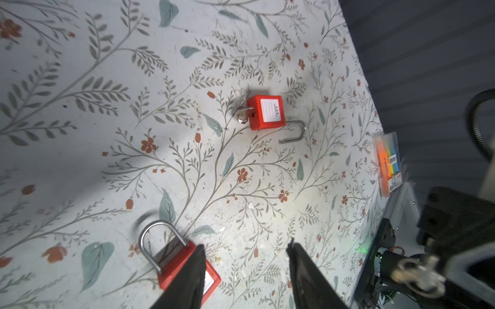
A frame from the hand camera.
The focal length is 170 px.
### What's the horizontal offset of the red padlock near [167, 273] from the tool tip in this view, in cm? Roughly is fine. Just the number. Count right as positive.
-7

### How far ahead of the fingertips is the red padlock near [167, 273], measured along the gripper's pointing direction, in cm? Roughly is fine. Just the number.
3

